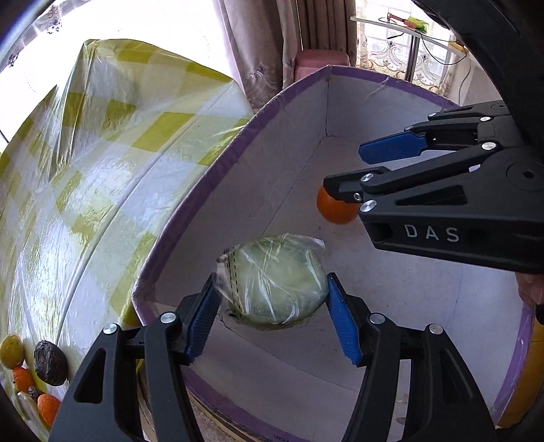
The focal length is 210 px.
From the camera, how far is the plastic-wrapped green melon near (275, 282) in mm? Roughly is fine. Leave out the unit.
107

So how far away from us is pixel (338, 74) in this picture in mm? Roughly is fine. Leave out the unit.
195

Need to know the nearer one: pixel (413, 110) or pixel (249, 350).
pixel (249, 350)

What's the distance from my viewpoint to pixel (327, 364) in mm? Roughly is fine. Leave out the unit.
155

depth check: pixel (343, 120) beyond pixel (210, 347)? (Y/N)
Y

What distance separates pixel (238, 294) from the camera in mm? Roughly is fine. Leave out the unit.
102

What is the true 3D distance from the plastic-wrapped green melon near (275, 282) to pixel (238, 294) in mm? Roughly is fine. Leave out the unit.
21

